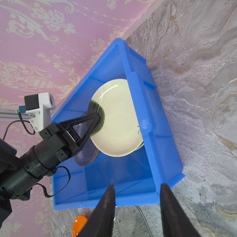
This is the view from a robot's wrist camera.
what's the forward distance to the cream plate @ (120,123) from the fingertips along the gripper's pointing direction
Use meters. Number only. 0.200
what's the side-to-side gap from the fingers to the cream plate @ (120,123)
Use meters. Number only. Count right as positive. -0.033
